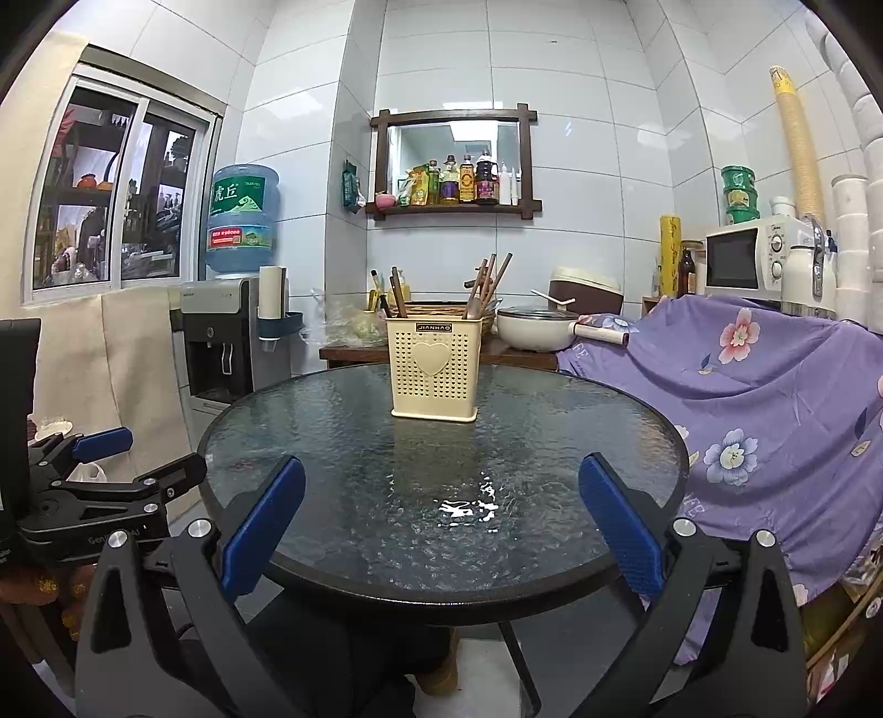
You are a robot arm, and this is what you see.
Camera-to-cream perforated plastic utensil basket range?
The photo places the cream perforated plastic utensil basket at a depth of 49.9cm.

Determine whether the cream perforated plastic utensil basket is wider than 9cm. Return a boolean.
true

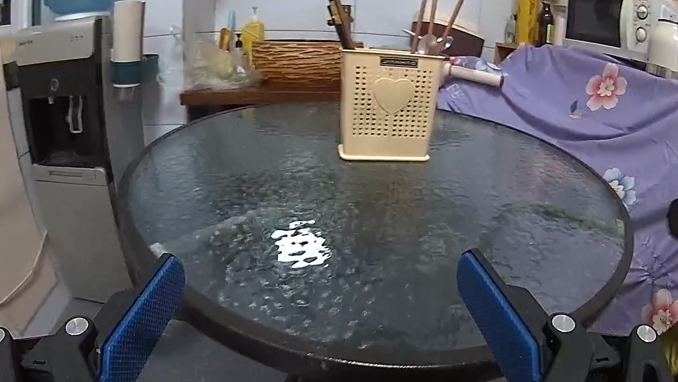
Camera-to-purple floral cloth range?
The photo places the purple floral cloth at a depth of 90.1cm.

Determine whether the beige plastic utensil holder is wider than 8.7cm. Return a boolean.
true

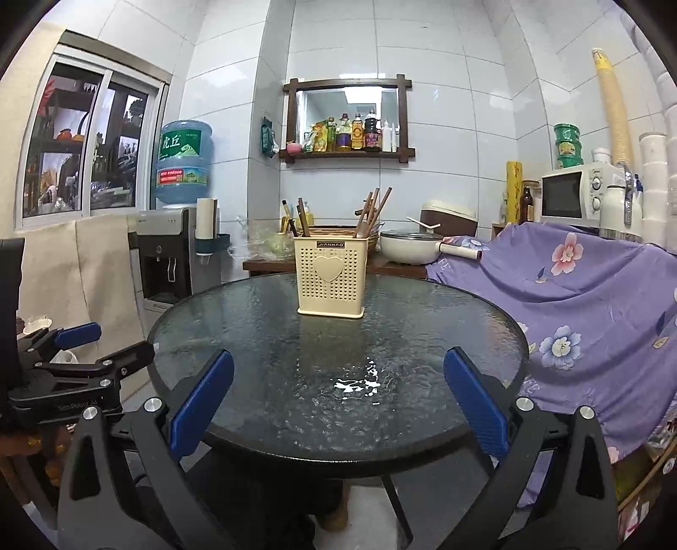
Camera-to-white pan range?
The photo places the white pan at a depth of 100.5cm.

